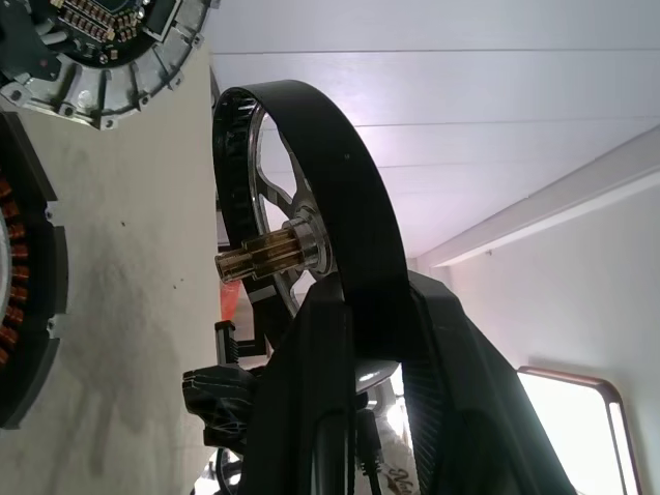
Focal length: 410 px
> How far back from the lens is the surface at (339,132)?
It's about 9.0 cm away.
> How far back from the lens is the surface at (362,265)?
It's about 8.2 cm away.
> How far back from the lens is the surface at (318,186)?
It's about 8.4 cm away.
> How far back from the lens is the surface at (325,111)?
It's about 9.3 cm away.
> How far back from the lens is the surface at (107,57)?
It's about 11.1 cm away.
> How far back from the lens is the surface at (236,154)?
It's about 16.3 cm away.
